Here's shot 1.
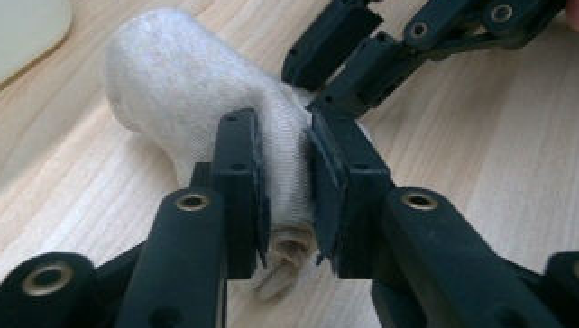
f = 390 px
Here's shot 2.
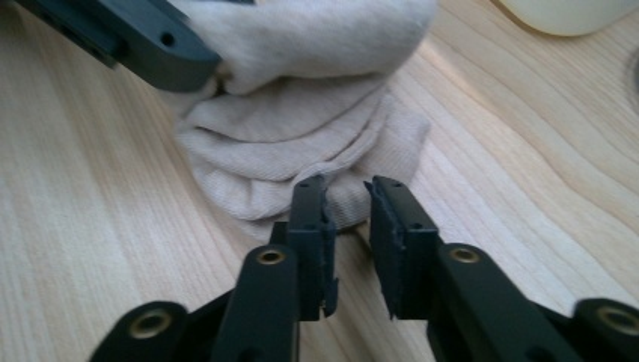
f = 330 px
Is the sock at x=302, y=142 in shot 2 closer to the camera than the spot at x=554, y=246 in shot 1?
yes
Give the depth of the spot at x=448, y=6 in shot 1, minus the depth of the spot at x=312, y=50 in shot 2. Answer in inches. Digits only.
1.4
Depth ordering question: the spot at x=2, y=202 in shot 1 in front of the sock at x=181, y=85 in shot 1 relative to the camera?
no
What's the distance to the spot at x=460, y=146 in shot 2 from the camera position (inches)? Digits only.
4.9
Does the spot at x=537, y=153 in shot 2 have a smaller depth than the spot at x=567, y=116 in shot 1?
yes
